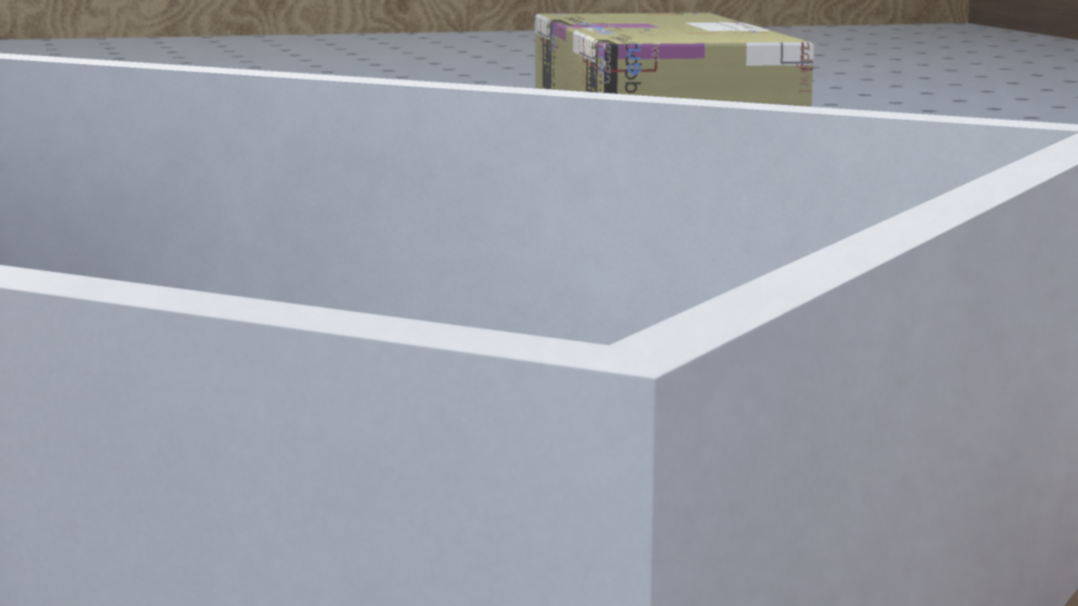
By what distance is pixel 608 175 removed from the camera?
0.39m

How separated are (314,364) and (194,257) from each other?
0.26 m

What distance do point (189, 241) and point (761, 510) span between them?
0.26 m

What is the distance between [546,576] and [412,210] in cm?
23.4

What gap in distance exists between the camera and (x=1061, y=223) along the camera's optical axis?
0.30 m

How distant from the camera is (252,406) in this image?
19.7 cm

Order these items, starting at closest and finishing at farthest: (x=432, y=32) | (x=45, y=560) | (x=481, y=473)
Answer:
(x=481, y=473) < (x=45, y=560) < (x=432, y=32)

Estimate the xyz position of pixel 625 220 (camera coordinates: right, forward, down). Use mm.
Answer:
(17, 389, -16)

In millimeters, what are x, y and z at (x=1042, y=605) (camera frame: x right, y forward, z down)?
(80, 316, 48)

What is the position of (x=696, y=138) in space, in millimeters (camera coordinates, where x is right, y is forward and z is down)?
(30, 378, -31)

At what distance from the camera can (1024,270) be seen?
283 mm

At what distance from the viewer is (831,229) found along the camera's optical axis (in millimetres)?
369

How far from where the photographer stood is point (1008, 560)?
0.29 metres

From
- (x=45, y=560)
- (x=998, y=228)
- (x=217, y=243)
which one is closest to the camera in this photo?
(x=45, y=560)

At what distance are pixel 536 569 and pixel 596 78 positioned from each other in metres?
0.42

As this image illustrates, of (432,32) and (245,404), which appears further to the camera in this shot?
(432,32)

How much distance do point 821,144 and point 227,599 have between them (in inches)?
7.58

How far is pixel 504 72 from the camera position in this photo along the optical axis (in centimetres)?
118.2

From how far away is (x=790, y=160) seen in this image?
37.0 cm

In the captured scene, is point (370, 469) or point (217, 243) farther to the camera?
point (217, 243)

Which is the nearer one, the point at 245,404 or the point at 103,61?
the point at 245,404

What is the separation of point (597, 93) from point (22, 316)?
0.20 m

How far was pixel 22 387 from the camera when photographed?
0.696ft
